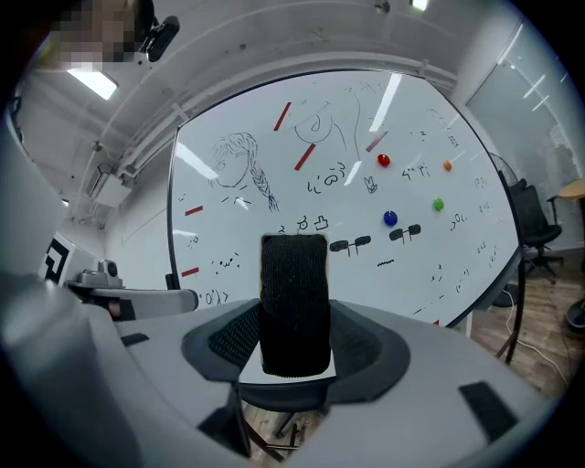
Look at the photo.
Taking depth into account, the drawn-on whiteboard at (411, 165) and the white whiteboard at (366, 173) are 13.0cm apart.
Looking through the camera, the black felt eraser at (294, 273) is about 8.9cm away.
Out of the point at (202, 319) and the drawn-on whiteboard at (411, 165), closest to the camera is the point at (202, 319).
The estimated depth of the white whiteboard at (366, 173) from the camera is 26.0cm.
Along the camera's viewing axis, the point at (260, 224) is 27.4cm out.
